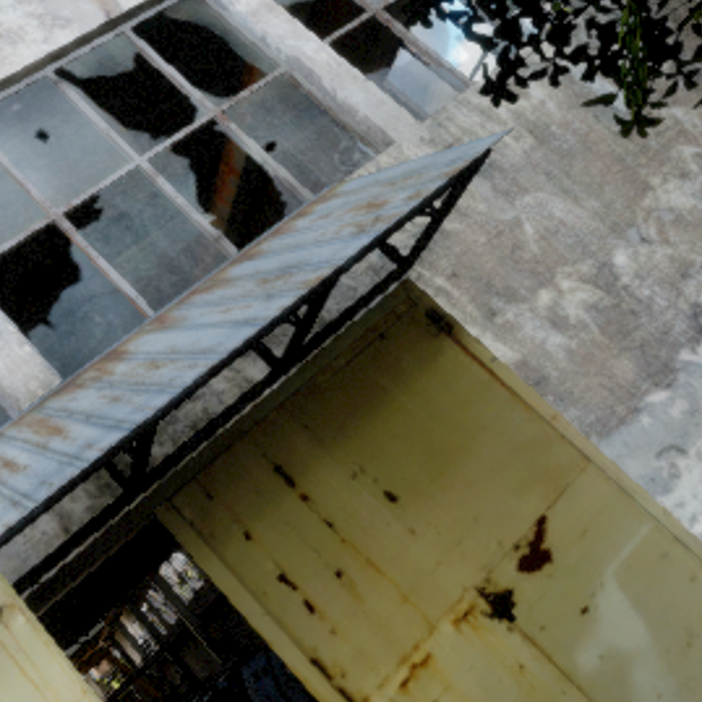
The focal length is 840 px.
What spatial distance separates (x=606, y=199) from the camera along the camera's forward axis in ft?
26.4

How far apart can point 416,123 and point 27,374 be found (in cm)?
421

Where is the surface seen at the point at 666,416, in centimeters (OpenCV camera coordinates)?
(231, 49, 716)

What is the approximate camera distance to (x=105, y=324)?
18567mm

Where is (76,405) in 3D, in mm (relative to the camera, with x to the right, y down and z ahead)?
(-1708, 339, 4955)

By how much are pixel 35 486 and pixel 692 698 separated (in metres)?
4.57

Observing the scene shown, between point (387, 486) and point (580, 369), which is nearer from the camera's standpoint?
point (387, 486)

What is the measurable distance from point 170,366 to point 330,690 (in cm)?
232

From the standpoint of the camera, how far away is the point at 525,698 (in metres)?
5.78

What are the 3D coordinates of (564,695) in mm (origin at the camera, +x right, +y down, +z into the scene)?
(1291, 2210, 5872)

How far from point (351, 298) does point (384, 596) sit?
2.30m

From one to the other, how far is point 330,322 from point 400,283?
0.76 m

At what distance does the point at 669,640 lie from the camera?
6272 millimetres

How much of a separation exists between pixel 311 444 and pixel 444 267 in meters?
2.03

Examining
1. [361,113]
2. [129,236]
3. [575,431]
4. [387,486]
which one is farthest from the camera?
[129,236]

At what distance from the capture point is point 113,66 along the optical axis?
37.6ft

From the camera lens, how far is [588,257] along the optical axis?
7.68 m

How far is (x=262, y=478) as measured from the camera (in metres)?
5.87

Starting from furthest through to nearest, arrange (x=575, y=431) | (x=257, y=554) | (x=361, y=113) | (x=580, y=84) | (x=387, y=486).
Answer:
(x=580, y=84) → (x=361, y=113) → (x=575, y=431) → (x=387, y=486) → (x=257, y=554)

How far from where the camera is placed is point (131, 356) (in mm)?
5381

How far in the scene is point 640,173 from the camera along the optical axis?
27.2ft

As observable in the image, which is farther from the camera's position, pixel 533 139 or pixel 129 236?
pixel 129 236

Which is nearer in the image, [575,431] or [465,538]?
[465,538]
